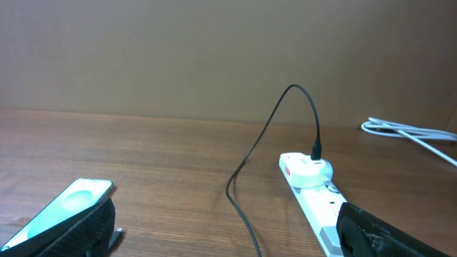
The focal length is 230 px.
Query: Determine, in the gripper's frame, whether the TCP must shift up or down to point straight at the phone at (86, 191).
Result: The gripper should go down.
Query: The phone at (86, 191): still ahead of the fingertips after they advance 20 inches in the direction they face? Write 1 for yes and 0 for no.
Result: 0
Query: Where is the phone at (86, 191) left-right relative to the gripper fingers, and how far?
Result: For the phone at (86, 191): 220 millimeters left.
